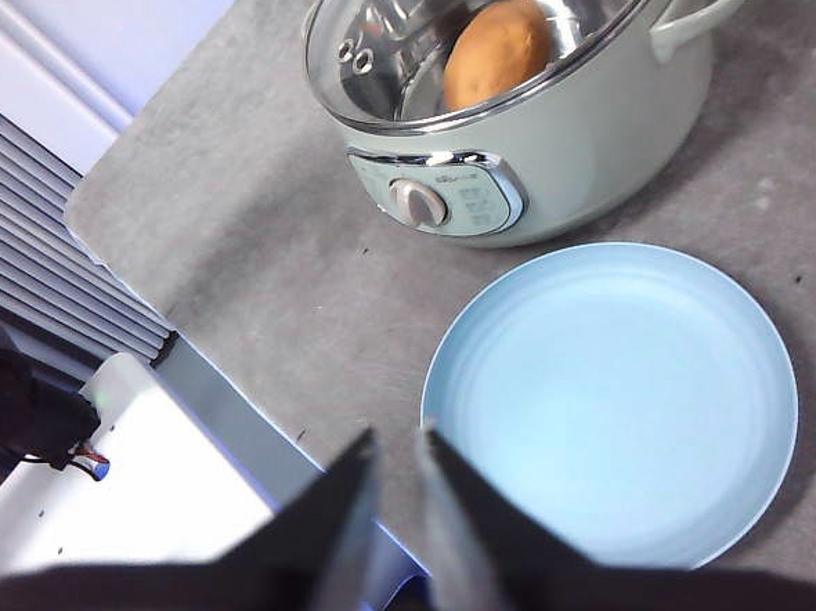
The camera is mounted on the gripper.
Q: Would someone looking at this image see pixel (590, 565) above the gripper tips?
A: No.
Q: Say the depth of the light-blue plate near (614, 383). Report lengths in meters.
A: Maybe 0.363 m.
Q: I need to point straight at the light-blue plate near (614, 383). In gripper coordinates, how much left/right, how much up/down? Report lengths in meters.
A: Move 0.125 m right and 0.092 m down.
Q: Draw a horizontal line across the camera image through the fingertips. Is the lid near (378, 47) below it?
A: No.
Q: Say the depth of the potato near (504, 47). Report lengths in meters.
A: Maybe 0.389 m.
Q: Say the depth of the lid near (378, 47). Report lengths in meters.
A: Maybe 0.408 m.
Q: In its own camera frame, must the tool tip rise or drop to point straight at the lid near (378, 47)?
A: I'd say up.
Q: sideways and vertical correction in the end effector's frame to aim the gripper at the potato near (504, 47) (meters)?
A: Move the gripper 0.066 m right and 0.091 m up.
